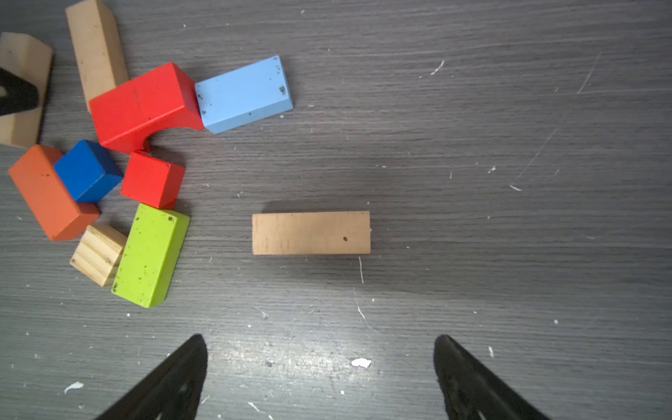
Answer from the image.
The distance from the lime green block at (157, 233) to the short tan wooden block at (330, 232) is 0.117 meters.
The camera sees the lime green block at (157, 233) at a depth of 0.159 meters.
The actual length of the short tan wooden block at (330, 232) is close to 0.073 meters.
The true length of the lime green block at (157, 233), not its pixel size, is 0.063 meters.
